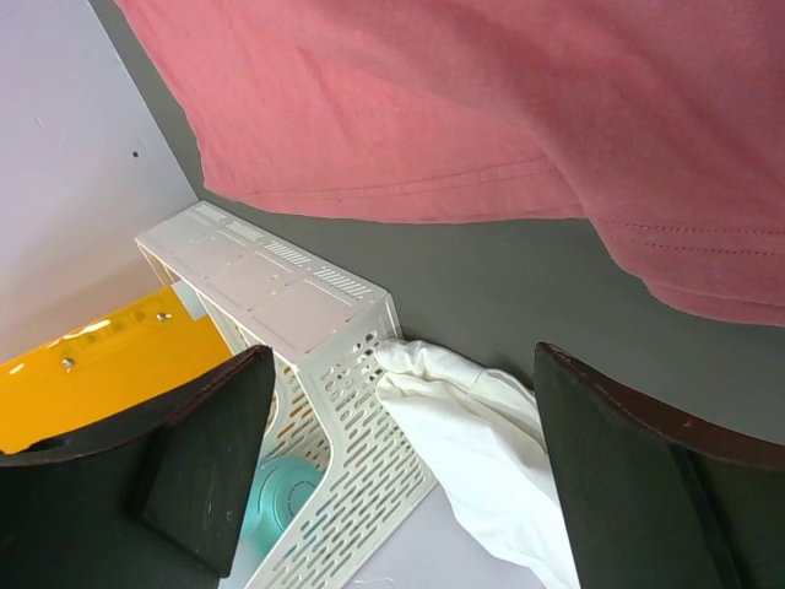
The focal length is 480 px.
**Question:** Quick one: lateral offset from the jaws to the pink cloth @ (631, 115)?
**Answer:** 69 mm right

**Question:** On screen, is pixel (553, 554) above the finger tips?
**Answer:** No

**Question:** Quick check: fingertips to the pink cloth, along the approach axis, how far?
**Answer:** Approx. 53 mm

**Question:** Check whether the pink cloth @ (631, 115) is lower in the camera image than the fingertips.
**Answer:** No

